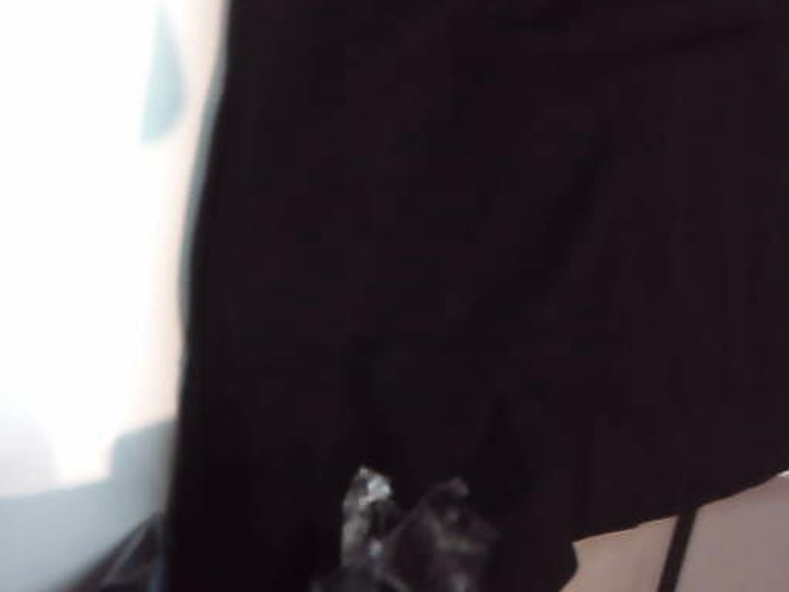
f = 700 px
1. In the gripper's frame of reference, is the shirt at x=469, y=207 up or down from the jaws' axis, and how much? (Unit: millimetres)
19 mm up
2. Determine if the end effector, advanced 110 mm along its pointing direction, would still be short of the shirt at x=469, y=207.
no
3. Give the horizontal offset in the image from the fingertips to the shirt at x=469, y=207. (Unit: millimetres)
42 mm right
